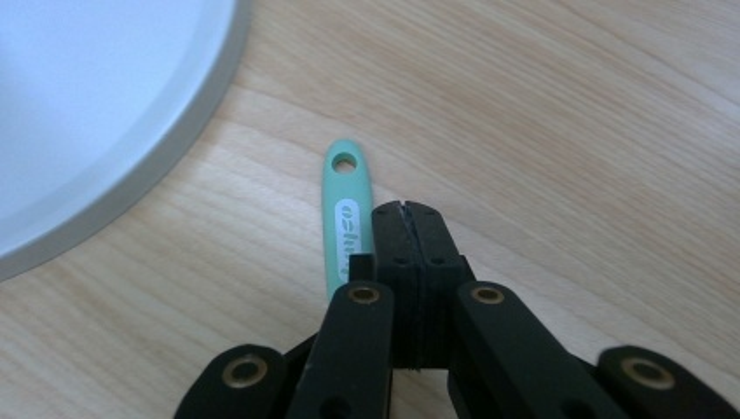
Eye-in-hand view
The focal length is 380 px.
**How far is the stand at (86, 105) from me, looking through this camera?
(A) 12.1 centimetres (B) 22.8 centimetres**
(A) 12.1 centimetres

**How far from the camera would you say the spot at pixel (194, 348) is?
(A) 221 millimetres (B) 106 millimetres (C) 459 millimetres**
(B) 106 millimetres

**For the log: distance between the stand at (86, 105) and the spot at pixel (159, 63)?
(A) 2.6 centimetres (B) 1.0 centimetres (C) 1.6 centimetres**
(A) 2.6 centimetres

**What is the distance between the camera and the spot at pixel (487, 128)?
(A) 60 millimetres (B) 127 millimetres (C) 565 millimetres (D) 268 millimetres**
(B) 127 millimetres

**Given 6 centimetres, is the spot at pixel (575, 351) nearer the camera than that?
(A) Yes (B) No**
(B) No

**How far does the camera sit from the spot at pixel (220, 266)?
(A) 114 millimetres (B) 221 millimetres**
(A) 114 millimetres

